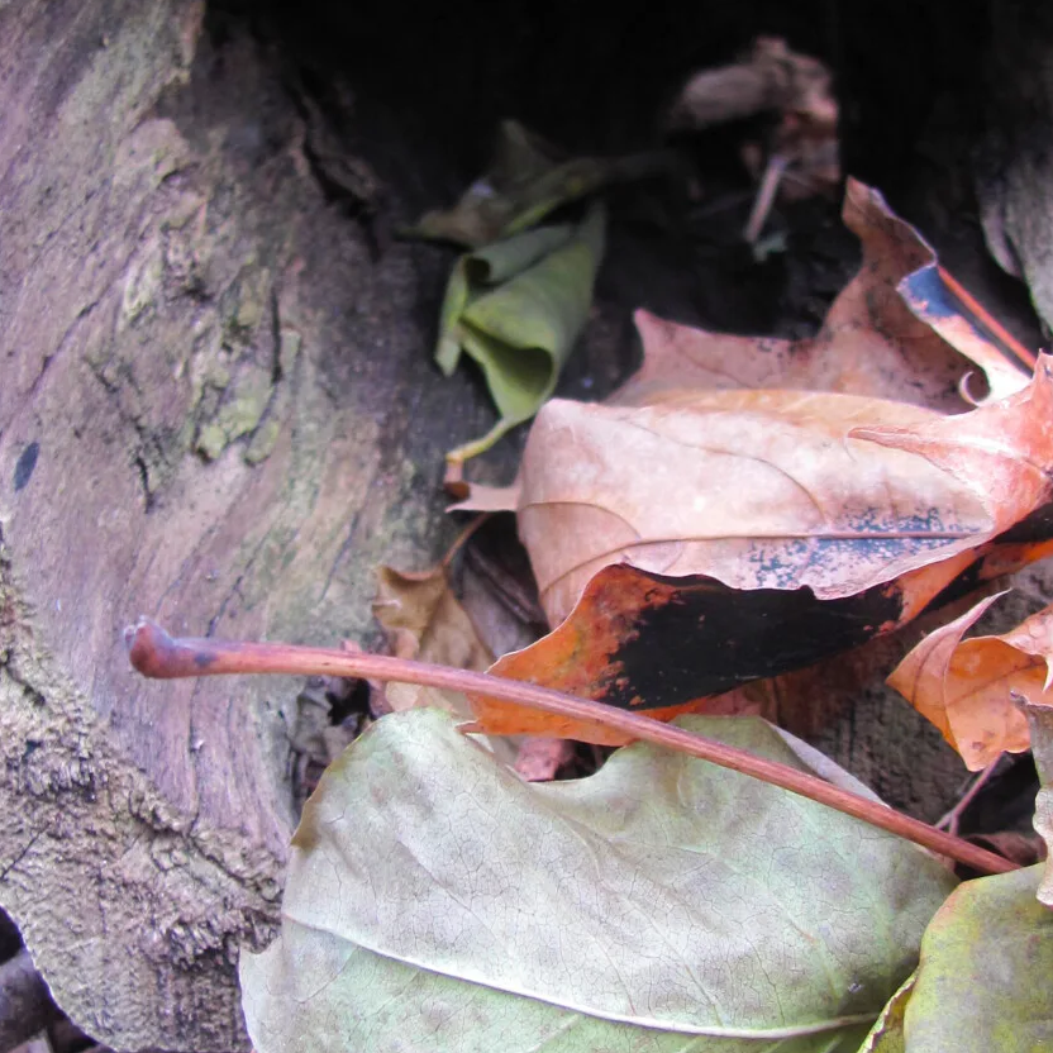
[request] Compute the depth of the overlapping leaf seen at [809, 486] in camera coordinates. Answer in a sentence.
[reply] The distance from the camera to the overlapping leaf seen at [809, 486] is 27.2 centimetres.
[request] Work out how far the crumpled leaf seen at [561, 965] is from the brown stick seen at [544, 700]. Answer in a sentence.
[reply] In the real scene, the crumpled leaf seen at [561, 965] and the brown stick seen at [544, 700] are separated by 2.9 centimetres, point to point.
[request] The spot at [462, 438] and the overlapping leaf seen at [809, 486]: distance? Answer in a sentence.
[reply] A straight line from the spot at [462, 438] to the overlapping leaf seen at [809, 486] would be 9.4 centimetres long.
